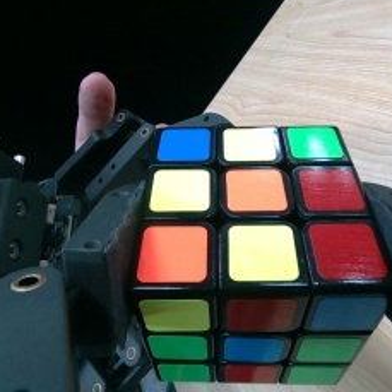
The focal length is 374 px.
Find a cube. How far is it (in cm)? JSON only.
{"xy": [254, 245], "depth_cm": 8.3}
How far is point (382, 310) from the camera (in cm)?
8.2
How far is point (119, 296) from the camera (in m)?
0.07
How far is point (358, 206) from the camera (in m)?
0.09
